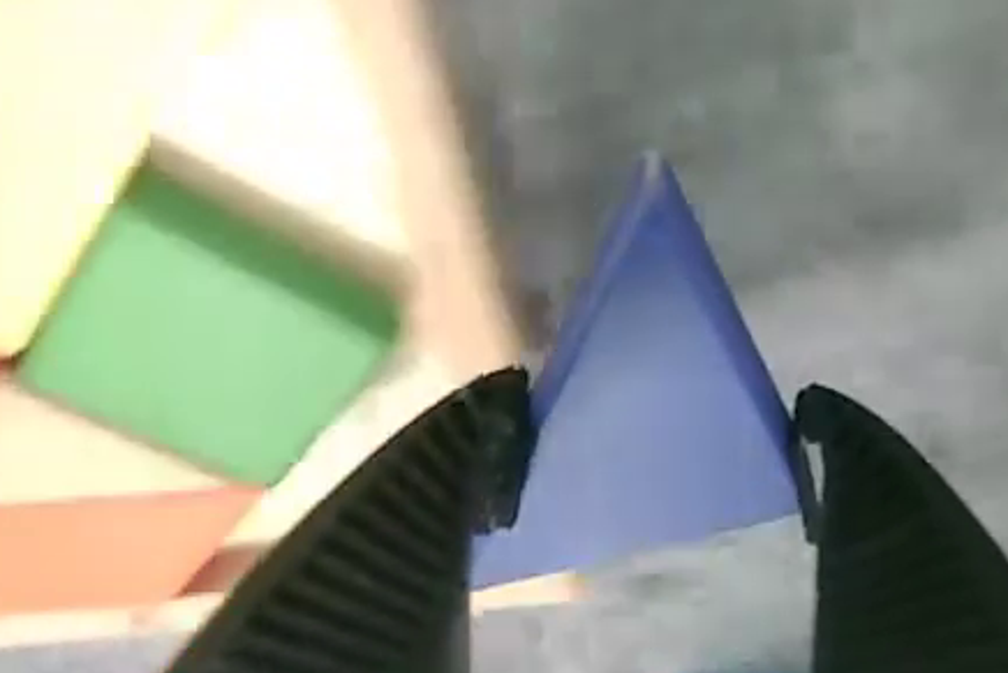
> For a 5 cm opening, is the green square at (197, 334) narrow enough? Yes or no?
yes
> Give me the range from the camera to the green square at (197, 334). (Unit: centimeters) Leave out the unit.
13.0
